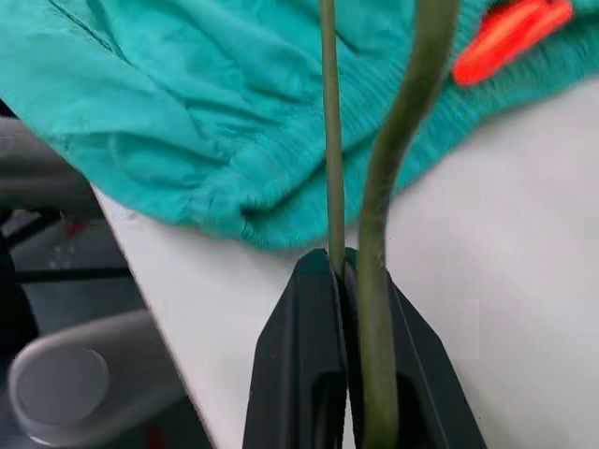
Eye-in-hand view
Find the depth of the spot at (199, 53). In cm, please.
14.9 cm
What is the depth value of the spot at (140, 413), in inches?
11.9 in
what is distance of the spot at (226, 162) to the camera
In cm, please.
13.3 cm
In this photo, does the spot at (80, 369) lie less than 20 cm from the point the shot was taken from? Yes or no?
no
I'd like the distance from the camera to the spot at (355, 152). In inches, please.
5.5 in
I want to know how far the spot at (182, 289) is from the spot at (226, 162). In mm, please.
49 mm
